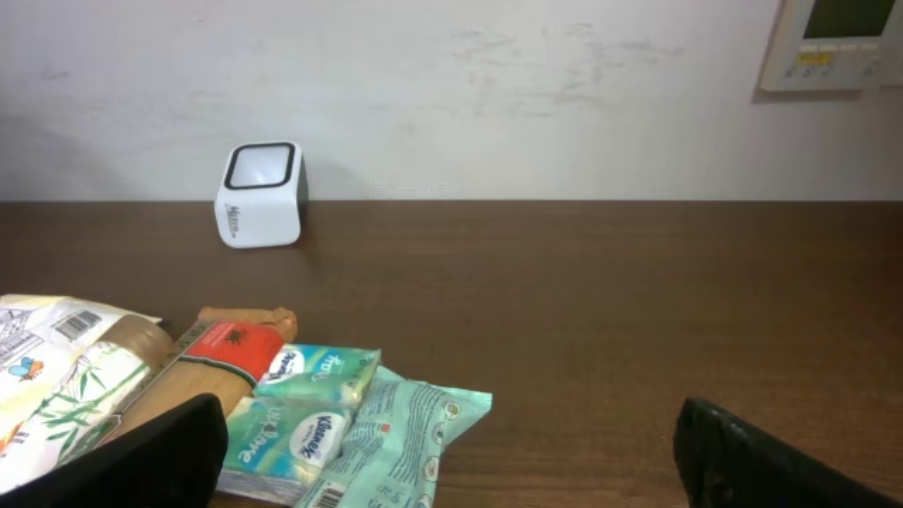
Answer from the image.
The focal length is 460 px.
the teal pouch at column 318, row 373 actual length:
71 millimeters
which farther the packet at column 415, row 415 or the teal pouch at column 318, row 373:
The teal pouch
the packet at column 415, row 415 → the teal pouch at column 318, row 373 length:
82 millimeters
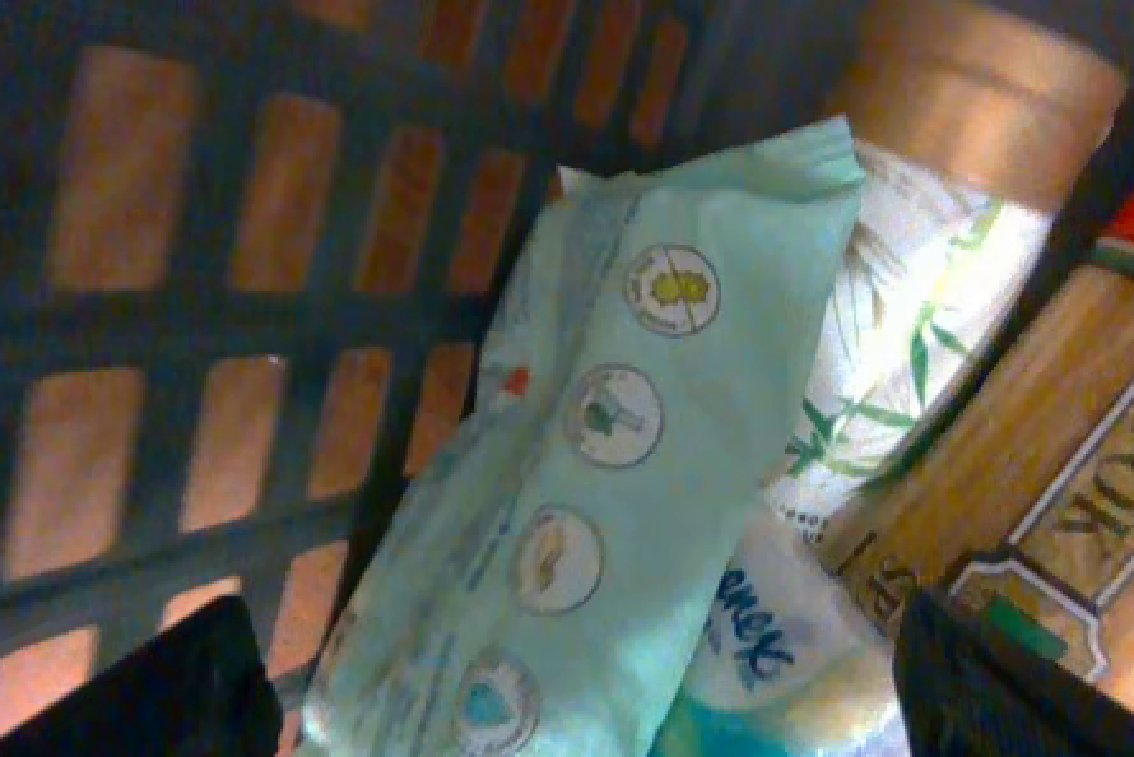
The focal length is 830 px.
the gold cap at column 979, row 95 actual length:
43 millimeters
